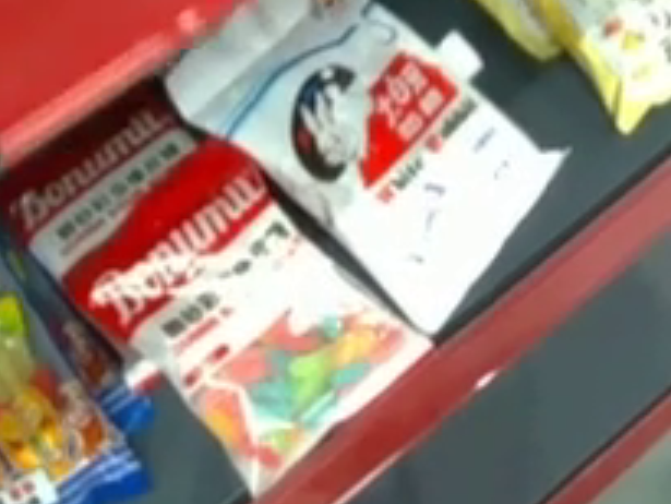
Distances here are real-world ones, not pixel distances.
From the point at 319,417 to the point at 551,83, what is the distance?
0.26 m

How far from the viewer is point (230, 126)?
621 mm

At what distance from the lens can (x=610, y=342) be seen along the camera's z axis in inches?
39.79

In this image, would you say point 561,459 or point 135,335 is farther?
point 561,459

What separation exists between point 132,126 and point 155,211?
0.08m

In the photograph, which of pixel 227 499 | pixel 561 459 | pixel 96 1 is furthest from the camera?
pixel 561 459

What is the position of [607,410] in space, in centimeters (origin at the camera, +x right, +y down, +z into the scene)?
(25.1, 14.5, 98.8)

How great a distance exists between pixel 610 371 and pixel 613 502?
0.467ft

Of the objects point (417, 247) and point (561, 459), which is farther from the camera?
point (561, 459)

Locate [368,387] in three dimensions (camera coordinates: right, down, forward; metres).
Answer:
(0.019, 0.075, 0.594)

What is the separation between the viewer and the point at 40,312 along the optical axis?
0.61 metres

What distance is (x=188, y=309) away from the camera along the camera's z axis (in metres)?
0.59

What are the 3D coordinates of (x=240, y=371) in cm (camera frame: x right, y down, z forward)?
(-5.0, 6.5, 58.6)

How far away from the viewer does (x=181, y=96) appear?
0.63 m

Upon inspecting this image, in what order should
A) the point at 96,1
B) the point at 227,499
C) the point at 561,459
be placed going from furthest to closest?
the point at 561,459
the point at 227,499
the point at 96,1

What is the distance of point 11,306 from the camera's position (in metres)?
0.60

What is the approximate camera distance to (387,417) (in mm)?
603

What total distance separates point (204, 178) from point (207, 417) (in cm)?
13.4

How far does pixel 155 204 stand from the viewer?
24.14 inches

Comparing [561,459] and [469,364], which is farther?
[561,459]

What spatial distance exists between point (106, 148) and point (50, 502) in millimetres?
215

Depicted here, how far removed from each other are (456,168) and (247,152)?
12.2 centimetres

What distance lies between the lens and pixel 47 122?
23.0cm
